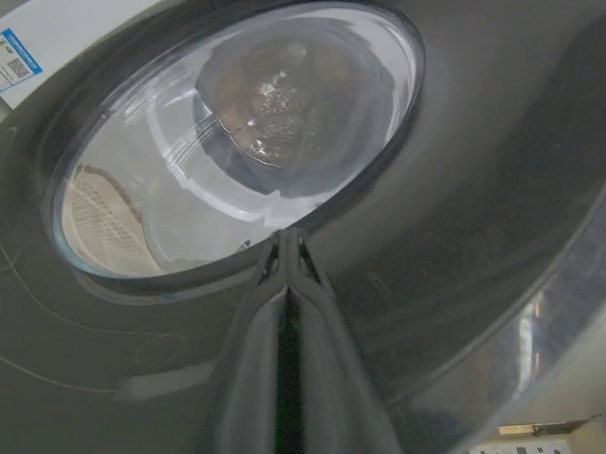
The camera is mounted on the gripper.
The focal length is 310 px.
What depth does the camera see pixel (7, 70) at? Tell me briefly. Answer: The range from the camera to pixel (7, 70) is 461 mm.
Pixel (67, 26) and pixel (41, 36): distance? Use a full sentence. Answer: The segment joining pixel (67, 26) and pixel (41, 36) has a length of 52 mm.
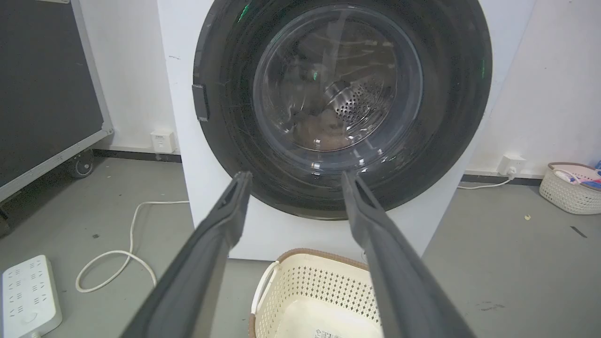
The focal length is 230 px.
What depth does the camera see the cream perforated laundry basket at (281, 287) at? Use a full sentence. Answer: The range from the camera to the cream perforated laundry basket at (281, 287) is 543 mm.
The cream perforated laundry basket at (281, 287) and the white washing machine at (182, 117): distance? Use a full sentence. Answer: The segment joining the cream perforated laundry basket at (281, 287) and the white washing machine at (182, 117) has a length of 437 mm.
